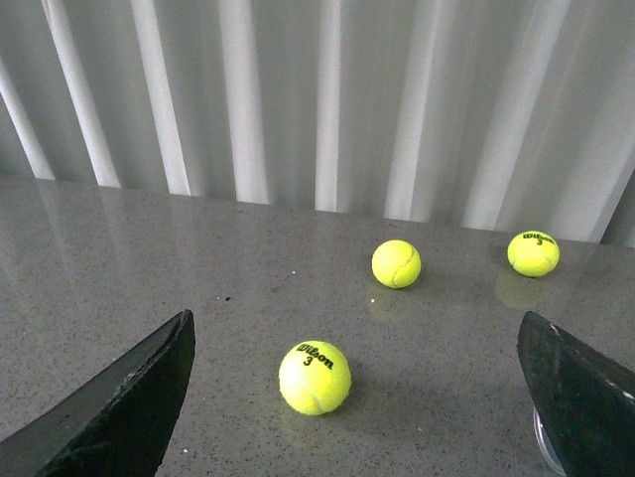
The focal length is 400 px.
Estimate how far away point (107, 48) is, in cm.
67.2
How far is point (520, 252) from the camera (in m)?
0.578
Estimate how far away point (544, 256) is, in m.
0.562
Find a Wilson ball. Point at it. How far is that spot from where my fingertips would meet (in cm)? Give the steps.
Where the fingertips would meet: pixel (351, 327), depth ≈ 10.2 cm
Wilson ball: pixel (315, 378), depth ≈ 35.1 cm
Ahead = object depth - fingertip depth = 35.1 - 10.2 = 24.9 cm
Right of the fingertips ≈ -1.1 cm
Down from the fingertips ≈ 9.7 cm
Total distance = √(ahead² + right² + down²) = √(24.9² + (-1.1)² + 9.7²) = 26.7 cm
